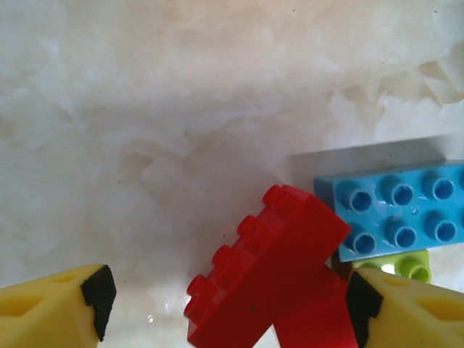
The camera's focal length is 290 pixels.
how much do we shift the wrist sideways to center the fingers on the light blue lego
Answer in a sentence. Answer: Measured sideways from the fingers, the position of the light blue lego is 7 cm to the right.
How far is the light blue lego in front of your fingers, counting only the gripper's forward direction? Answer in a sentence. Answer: Ignoring sideways offset, the light blue lego is ahead of the fingertips along the gripper's pointing direction by 2 cm.
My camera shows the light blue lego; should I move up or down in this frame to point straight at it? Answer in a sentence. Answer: In this camera frame, the fingers aim at the light blue lego once they move up.
